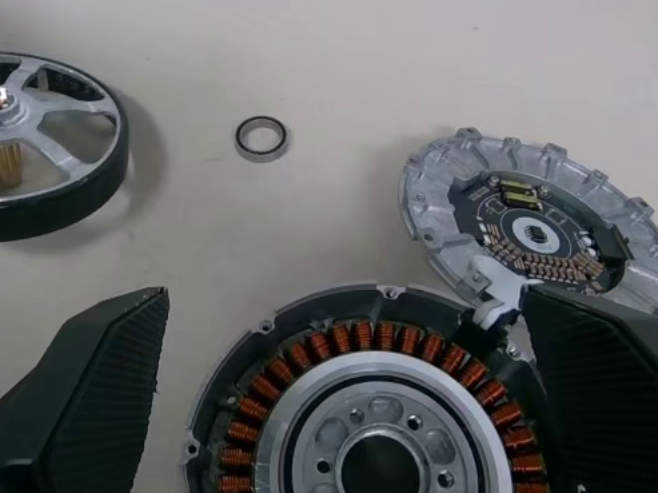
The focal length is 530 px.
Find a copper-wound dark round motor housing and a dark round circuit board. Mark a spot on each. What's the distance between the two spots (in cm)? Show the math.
Copper-wound dark round motor housing: at (369, 428), depth ≈ 12.8 cm
Dark round circuit board: at (533, 225), depth ≈ 16.8 cm
Gap across the image ≈ 7.8 cm
Depth gap = 16.8 - 12.8 = 4.0 cm
Distance = √(gap across the image² + depth gap²) = √(7.8² + 4.0²) = 8.8 cm
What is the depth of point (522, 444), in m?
0.125
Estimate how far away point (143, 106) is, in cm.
20.2
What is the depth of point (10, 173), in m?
0.172
